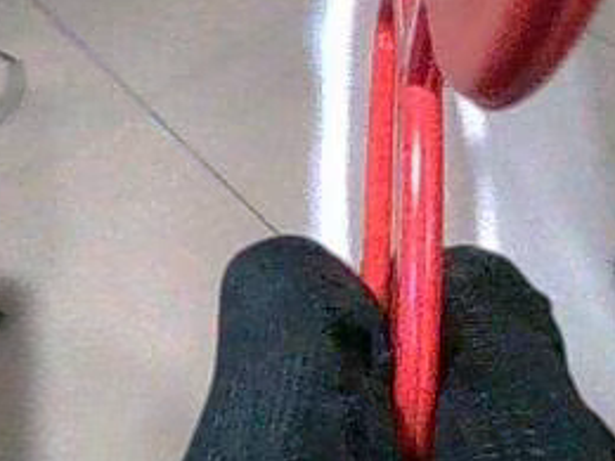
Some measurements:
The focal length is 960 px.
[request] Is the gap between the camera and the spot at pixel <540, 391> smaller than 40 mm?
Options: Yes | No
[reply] No
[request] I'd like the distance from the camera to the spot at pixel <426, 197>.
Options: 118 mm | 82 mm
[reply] 82 mm
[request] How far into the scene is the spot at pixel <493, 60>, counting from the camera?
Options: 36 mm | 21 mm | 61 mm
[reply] 61 mm
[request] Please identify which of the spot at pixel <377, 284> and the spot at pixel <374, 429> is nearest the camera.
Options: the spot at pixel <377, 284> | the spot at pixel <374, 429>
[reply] the spot at pixel <374, 429>
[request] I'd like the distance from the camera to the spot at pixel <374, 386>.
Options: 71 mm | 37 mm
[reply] 71 mm
